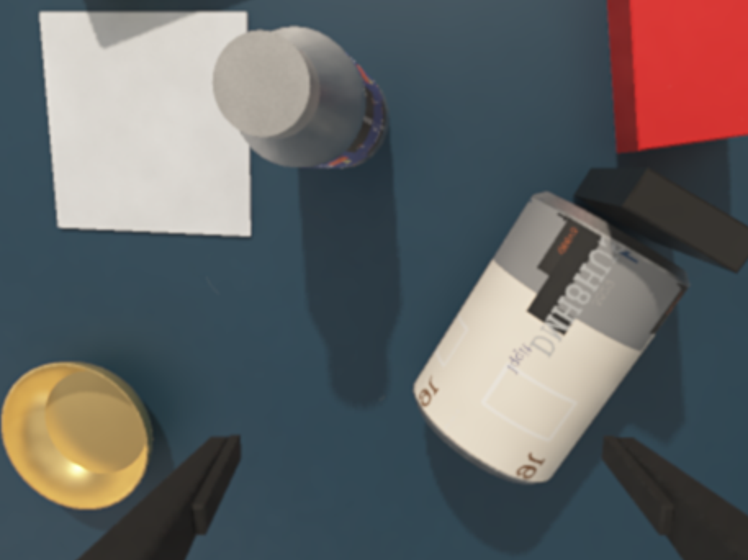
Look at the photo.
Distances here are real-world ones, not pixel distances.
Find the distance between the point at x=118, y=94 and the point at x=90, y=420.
7 inches
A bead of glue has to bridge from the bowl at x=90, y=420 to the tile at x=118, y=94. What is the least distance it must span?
3 inches
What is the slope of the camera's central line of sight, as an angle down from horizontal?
77 degrees
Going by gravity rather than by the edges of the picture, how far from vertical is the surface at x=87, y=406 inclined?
90 degrees
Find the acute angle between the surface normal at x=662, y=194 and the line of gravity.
0 degrees
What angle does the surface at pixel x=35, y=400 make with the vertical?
37 degrees
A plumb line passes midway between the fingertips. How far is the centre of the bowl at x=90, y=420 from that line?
8 inches
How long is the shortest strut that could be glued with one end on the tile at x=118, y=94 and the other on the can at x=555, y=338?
4 inches
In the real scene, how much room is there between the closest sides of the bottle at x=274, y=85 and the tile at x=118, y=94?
1 inch
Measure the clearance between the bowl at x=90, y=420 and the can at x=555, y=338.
6 inches
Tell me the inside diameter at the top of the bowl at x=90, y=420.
3 inches
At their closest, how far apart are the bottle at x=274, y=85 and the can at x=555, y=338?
3 inches
